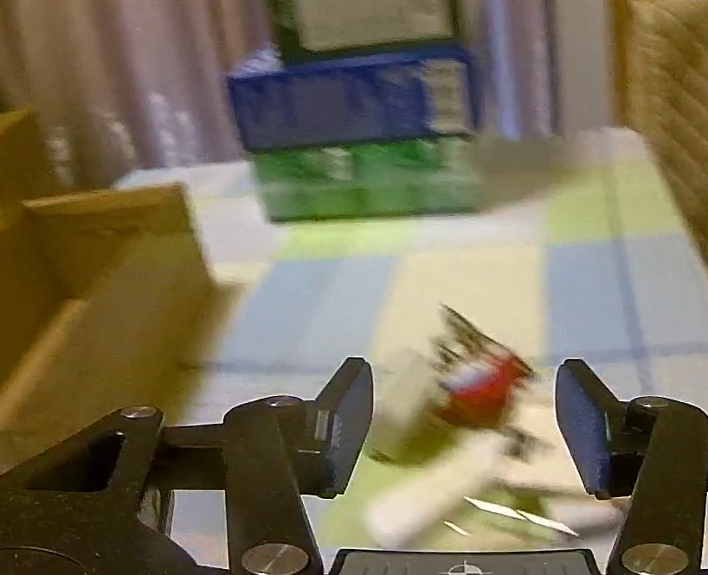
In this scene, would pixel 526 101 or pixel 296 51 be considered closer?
pixel 296 51

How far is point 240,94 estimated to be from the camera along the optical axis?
2.275 feet

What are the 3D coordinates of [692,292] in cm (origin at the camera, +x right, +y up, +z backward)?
(29.6, -1.0, -51.5)

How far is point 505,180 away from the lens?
76.4cm

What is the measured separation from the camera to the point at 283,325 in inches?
24.09

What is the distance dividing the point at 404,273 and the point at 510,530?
31.8 centimetres

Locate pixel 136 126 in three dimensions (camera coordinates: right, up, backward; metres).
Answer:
(-0.704, 0.487, -1.932)

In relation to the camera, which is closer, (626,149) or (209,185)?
(626,149)

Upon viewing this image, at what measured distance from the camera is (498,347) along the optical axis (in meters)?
0.483

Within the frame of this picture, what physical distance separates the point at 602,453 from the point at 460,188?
2.035 ft

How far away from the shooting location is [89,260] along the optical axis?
682 millimetres

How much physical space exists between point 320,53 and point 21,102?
69.62 inches

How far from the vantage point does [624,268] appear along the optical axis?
1.871 feet

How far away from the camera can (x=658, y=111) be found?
73.4 cm

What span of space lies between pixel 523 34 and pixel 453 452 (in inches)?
54.91

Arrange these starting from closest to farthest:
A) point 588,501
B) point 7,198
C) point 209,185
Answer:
point 588,501, point 209,185, point 7,198

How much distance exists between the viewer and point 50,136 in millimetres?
1996

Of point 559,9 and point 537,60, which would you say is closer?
point 559,9

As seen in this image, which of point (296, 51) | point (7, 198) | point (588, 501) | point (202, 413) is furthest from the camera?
point (7, 198)

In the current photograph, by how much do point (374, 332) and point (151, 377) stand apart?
20.0 cm

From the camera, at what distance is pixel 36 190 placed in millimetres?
1426

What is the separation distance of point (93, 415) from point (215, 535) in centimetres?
12.2

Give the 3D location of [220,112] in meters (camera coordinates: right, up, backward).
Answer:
(-0.407, 0.504, -1.844)
